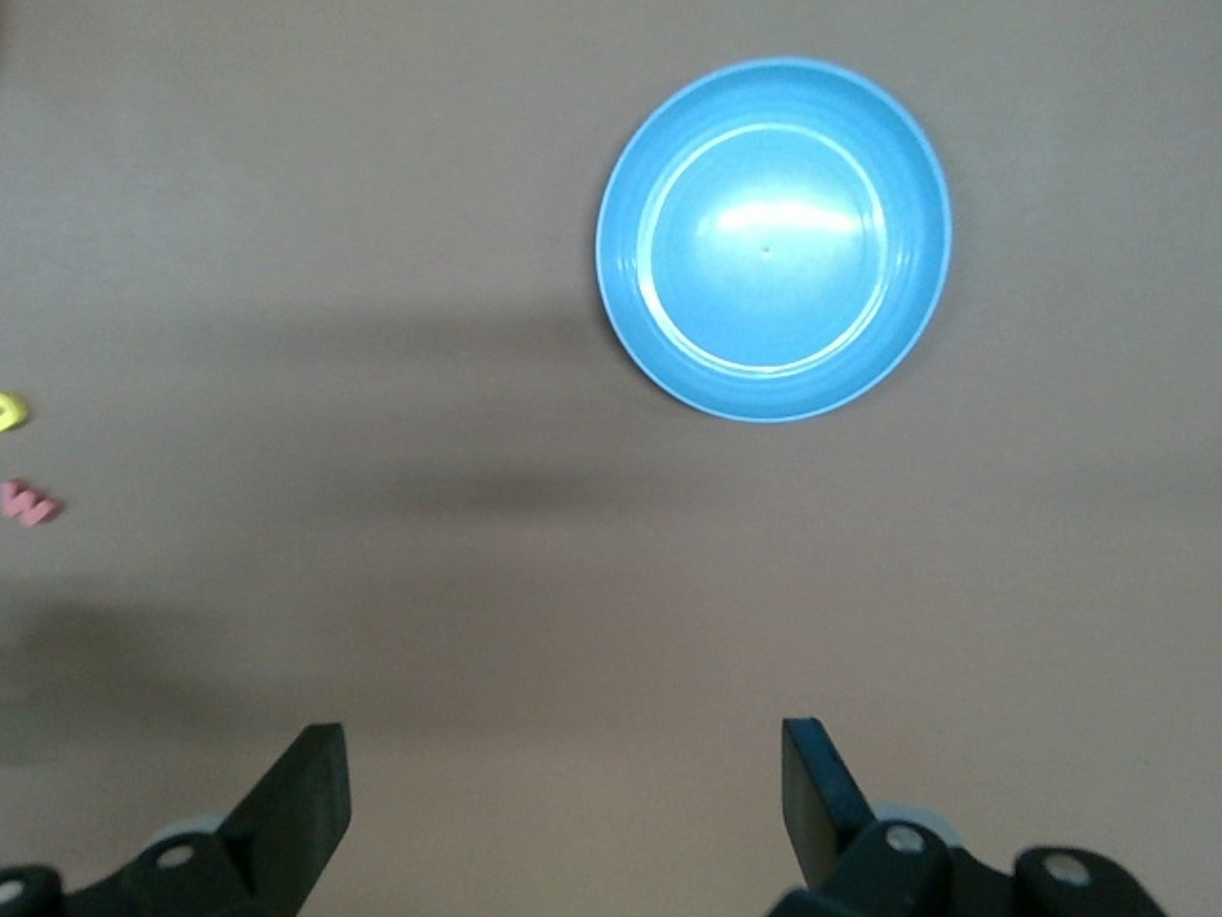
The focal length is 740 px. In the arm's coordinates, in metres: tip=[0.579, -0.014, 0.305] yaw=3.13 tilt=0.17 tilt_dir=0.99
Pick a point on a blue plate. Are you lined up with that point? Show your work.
Blue plate: at (774, 243)
Where the gripper would land: (640, 427)
Error right in the picture ≈ 0.078 m
Error up in the picture ≈ 0.110 m
Picture right, in the arm's axes = (cos(yaw), sin(yaw)) = (cos(3.13), sin(3.13)) = (-1.000, 0.012)
Picture up, in the arm's axes = (-sin(yaw), cos(yaw)) = (-0.012, -1.000)
Move = error right × picture right + error up × picture up = 0.078 × (-1.000, 0.012) + 0.110 × (-0.012, -1.000) = (-0.079, -0.109) m
Target = tip + move = (0.579, -0.014) + (-0.079, -0.109) = (0.500, -0.123) m
Distance to move = √((-0.079)² + (-0.109)²) = 0.135 m
Lined up (within 0.02 m)? 0.135 ≥ 0.02, so no
